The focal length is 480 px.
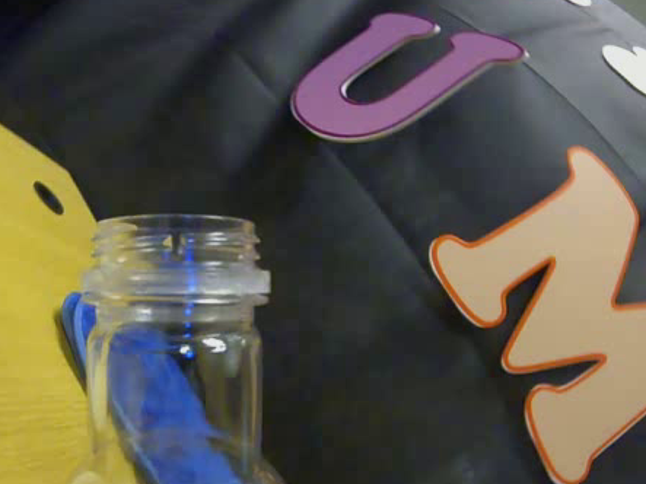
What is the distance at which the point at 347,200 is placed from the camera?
0.57 m

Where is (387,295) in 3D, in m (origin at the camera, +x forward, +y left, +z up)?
(0.524, -0.073, -0.065)

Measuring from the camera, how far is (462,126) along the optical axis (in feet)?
1.97

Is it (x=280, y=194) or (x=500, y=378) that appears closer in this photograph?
(x=500, y=378)

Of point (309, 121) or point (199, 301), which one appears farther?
point (309, 121)

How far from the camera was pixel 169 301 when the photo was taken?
0.259 feet

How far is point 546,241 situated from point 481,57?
0.26 m

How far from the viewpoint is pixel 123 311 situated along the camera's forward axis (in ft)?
0.25

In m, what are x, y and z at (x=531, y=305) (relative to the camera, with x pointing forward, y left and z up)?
(0.497, -0.243, -0.064)

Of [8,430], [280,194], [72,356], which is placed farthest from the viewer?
[280,194]

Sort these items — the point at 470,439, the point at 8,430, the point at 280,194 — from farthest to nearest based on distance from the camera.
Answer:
the point at 280,194 → the point at 470,439 → the point at 8,430

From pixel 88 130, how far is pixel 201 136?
7.80 inches

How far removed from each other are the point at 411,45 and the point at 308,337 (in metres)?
0.50

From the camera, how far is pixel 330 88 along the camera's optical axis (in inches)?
24.46

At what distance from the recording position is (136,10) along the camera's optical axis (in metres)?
0.64

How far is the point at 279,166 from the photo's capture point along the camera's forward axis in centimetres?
59.9

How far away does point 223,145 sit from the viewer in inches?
24.35

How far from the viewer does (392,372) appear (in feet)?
1.61

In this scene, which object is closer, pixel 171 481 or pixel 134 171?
pixel 171 481

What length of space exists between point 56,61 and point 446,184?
2.014 ft

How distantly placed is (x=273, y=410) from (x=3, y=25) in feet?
2.54

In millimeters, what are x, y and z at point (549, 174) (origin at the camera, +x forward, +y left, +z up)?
(566, -304, 118)
